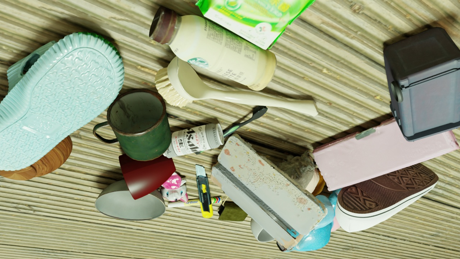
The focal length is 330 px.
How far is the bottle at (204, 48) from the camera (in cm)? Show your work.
Edge pixels: (153, 18), (272, 78)
True span ≈ 16.8 cm
Span in pixels = √((272 − 153)² + (78 − 18)²) = 133 px
Depth = focal length × true span ÷ span in pixels = 330 × 16.8 ÷ 133 = 41.7 cm
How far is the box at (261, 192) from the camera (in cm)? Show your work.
Edge pixels: (220, 151), (311, 231)
True span ≈ 22.6 cm
Span in pixels = √((311 − 220)² + (231 − 151)²) = 121 px
Depth = focal length × true span ÷ span in pixels = 330 × 22.6 ÷ 121 = 61.6 cm
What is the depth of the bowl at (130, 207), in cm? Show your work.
Edge pixels: (99, 194), (163, 213)
True span ≈ 14.4 cm
Span in pixels = √((163 − 99)² + (213 − 194)²) = 67 px
Depth = focal length × true span ÷ span in pixels = 330 × 14.4 ÷ 67 = 70.9 cm
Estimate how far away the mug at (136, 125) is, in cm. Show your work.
Edge pixels: (92, 132), (171, 132)
True span ≈ 12.1 cm
Span in pixels = 171 − 92 = 79 px
Depth = focal length × true span ÷ span in pixels = 330 × 12.1 ÷ 79 = 50.5 cm
